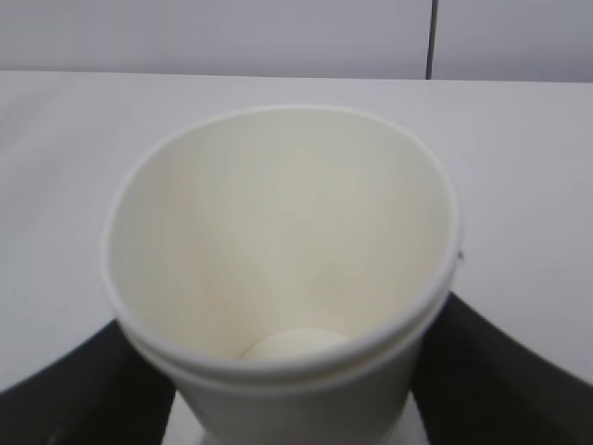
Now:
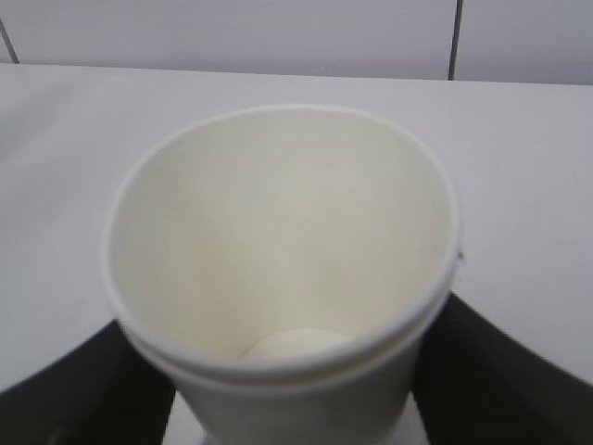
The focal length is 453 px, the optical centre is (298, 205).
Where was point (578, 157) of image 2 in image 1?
[554, 152]
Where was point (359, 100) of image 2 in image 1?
[338, 100]
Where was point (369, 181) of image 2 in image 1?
[339, 181]
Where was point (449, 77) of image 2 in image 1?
[427, 76]
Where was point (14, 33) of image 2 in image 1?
out of view
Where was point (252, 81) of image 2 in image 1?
[231, 83]
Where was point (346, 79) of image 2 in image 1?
[325, 79]
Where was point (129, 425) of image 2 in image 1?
on the gripper
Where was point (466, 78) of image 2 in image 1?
[443, 77]
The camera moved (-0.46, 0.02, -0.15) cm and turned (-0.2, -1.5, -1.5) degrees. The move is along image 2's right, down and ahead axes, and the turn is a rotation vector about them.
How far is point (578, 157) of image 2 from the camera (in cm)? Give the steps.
Same point in image 1: (554, 152)
Lens distortion: small
With the camera's turn undone = (554, 152) rotated by (0.2, 1.5, 1.5) degrees = (571, 157)
Shift in x = 571 - 578 = -7 px, too small to triangulate
Estimated depth: about 23.9 cm
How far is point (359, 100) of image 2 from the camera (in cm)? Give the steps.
Same point in image 1: (338, 100)
Lens distortion: small
With the camera's turn undone = (338, 100) rotated by (0.2, 1.5, 1.5) degrees = (353, 99)
Shift in x = 353 - 359 = -6 px, too small to triangulate
Estimated depth: about 31.5 cm
